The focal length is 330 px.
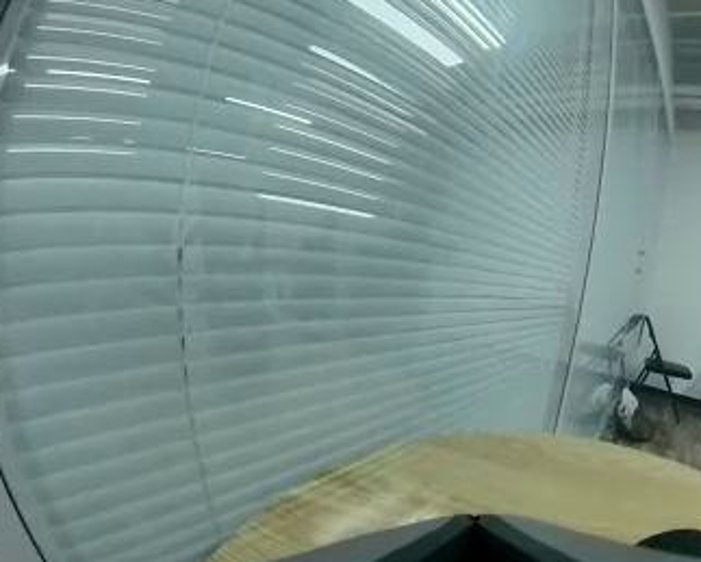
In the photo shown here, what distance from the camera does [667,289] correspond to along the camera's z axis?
1824mm

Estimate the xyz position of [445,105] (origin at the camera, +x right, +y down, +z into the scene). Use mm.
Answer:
(99, -210, 362)

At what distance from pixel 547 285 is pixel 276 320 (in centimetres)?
55.7

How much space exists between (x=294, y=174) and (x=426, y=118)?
0.558ft

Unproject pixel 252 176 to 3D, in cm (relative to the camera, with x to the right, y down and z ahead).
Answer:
(-7.5, -7.8, 25.8)

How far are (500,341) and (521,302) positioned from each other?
9.1cm

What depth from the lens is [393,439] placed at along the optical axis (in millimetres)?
372

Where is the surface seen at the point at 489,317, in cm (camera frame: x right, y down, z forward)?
(21.2, 5.3, 47.2)

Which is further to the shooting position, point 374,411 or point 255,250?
point 374,411

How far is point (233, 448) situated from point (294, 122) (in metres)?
0.268

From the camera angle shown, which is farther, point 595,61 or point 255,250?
point 595,61

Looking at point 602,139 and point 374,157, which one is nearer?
point 374,157

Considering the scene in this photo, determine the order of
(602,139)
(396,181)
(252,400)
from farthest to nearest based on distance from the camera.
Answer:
(602,139), (396,181), (252,400)

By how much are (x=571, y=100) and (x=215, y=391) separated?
0.796 m

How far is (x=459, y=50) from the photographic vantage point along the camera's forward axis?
1.184 ft

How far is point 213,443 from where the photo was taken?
253 millimetres

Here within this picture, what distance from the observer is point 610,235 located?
0.830 metres

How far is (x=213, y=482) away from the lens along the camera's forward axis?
25.1 cm

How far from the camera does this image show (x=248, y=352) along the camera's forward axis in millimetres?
268

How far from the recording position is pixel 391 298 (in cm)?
35.1

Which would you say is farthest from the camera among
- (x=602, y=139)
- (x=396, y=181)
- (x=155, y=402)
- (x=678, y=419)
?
(x=678, y=419)

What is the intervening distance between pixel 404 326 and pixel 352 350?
0.073 metres

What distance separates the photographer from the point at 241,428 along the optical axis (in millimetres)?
267
